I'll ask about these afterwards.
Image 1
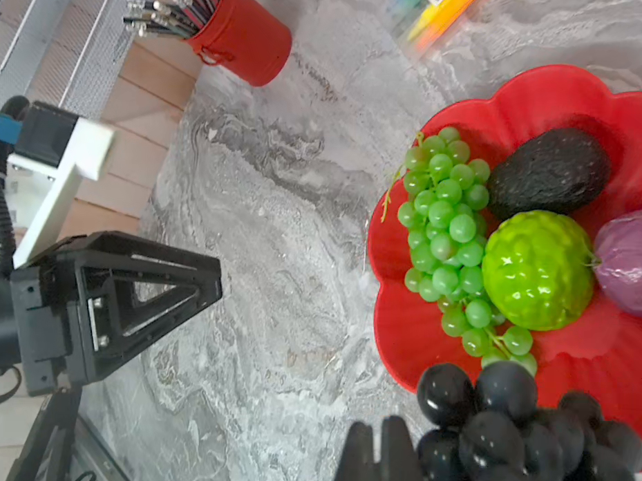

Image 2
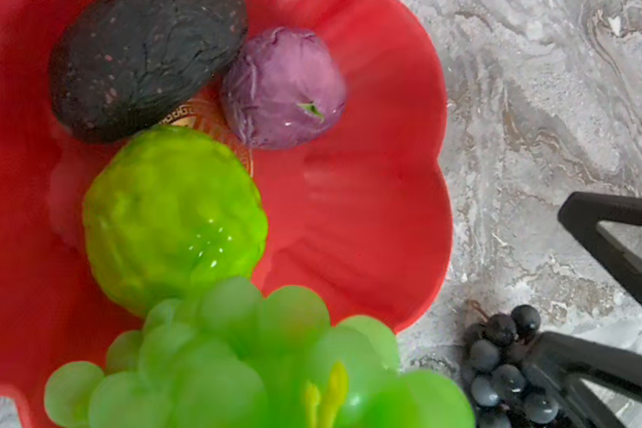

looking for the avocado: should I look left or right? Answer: Left.
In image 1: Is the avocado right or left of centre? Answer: Right.
